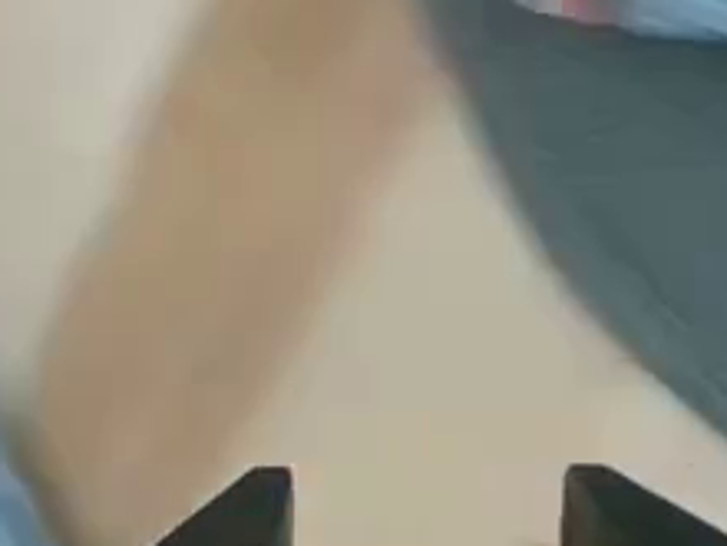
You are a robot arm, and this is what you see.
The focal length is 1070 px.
Work out how far the spot at <698, 114> is from the camera's viewpoint. Roughly is fine.
18cm
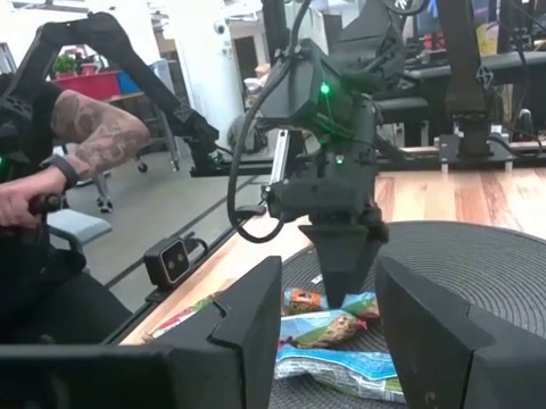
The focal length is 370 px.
Work out how far the spot at <258, 342> is from the camera's viewpoint. Roughly is fine.
7cm
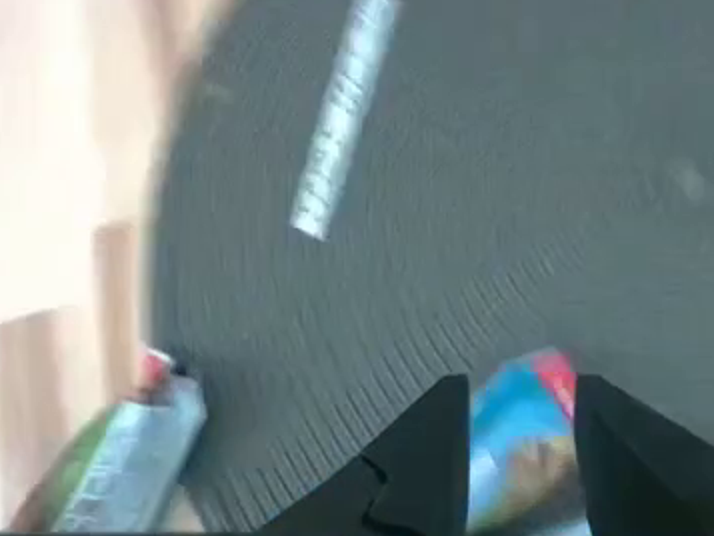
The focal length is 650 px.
Work out how far the spot at <199, 167> is from the camera's viewpoint. Roughly is fine.
26cm
